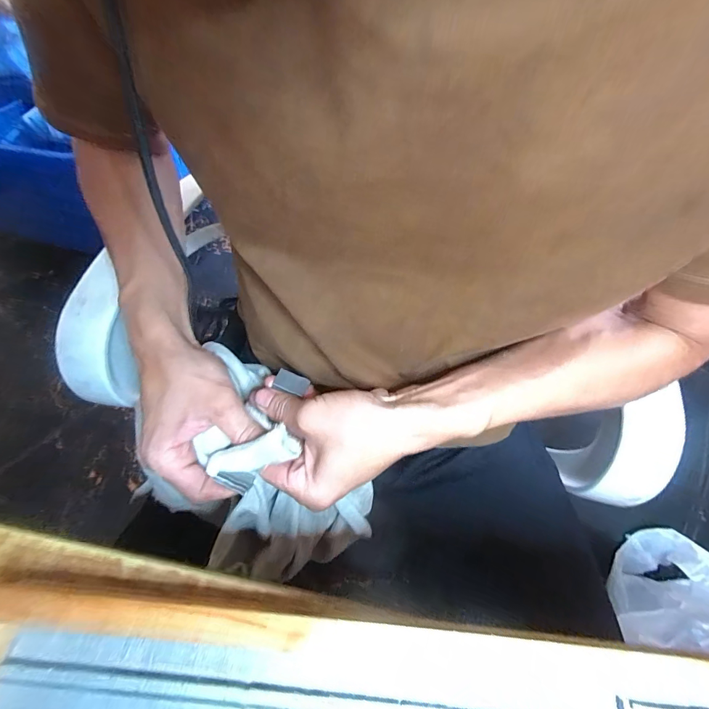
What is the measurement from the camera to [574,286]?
223 millimetres

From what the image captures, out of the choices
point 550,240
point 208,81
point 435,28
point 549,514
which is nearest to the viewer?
point 435,28

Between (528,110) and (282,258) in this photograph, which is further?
(282,258)

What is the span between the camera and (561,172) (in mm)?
176

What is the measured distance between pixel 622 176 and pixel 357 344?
0.202 metres

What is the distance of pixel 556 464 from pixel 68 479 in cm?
104.3

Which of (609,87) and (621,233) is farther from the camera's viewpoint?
(621,233)

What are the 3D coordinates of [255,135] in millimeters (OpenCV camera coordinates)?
(-52, -116, 198)

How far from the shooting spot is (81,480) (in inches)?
35.29

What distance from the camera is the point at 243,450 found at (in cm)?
27.1

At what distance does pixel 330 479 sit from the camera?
258 mm

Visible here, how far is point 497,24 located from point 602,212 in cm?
10.3

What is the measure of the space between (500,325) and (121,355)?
385mm

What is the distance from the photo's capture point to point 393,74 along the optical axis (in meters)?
0.152

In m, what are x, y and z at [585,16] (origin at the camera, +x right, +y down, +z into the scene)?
(0.078, -0.114, 0.127)

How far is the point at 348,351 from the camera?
1.050 feet

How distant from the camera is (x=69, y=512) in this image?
84.8cm

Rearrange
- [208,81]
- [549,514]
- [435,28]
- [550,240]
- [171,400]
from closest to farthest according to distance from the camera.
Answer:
[435,28] → [208,81] → [550,240] → [171,400] → [549,514]

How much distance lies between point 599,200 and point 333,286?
17.6cm

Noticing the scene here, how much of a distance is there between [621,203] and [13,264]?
5.531 ft

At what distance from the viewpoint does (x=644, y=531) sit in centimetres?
49.8

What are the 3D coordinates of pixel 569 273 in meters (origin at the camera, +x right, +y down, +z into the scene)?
(0.126, -0.048, 0.220)
